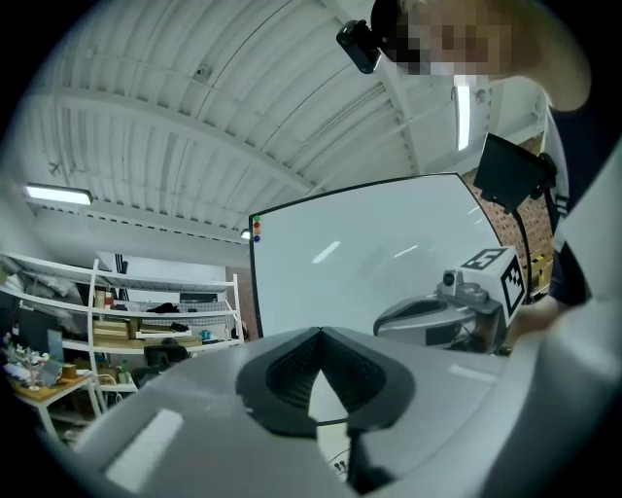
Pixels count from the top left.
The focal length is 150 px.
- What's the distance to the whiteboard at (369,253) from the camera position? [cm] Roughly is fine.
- 51 cm
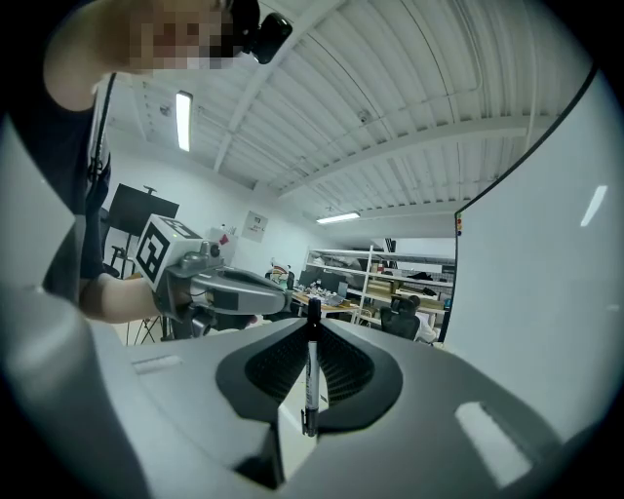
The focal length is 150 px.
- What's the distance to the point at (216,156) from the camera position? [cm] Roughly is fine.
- 220 cm
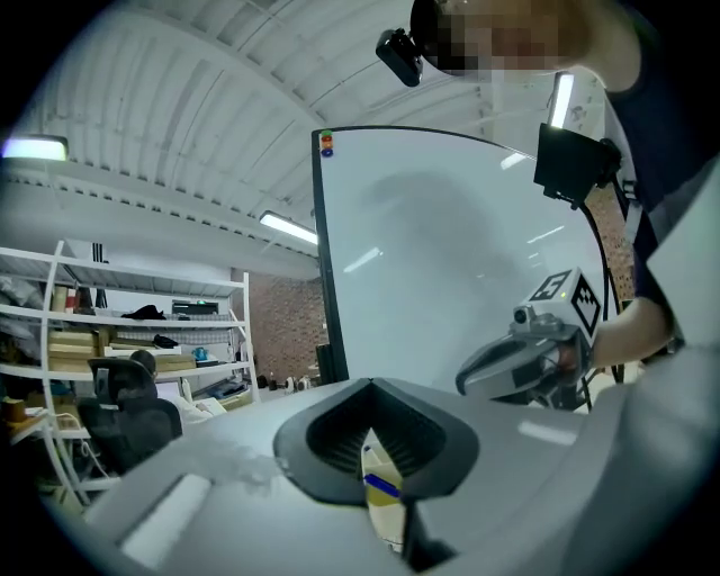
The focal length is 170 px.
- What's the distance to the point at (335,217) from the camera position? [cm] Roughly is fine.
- 30 cm
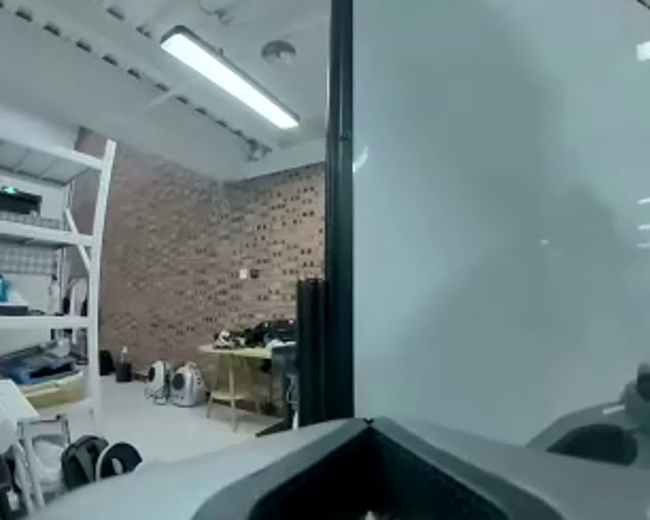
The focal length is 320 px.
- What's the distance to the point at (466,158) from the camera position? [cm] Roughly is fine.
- 26 cm
